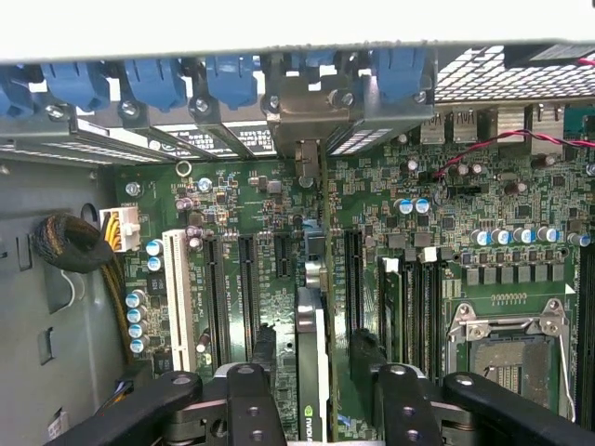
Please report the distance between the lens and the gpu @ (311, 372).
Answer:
Roughly 14.7 centimeters
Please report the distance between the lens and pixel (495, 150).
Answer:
Roughly 21.2 centimeters
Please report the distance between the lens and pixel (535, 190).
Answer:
Roughly 21.6 centimeters
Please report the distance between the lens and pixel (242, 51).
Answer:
Roughly 6.4 centimeters
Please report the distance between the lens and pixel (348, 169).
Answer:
Roughly 21.3 centimeters
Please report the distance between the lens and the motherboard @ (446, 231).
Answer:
Roughly 21.7 centimeters
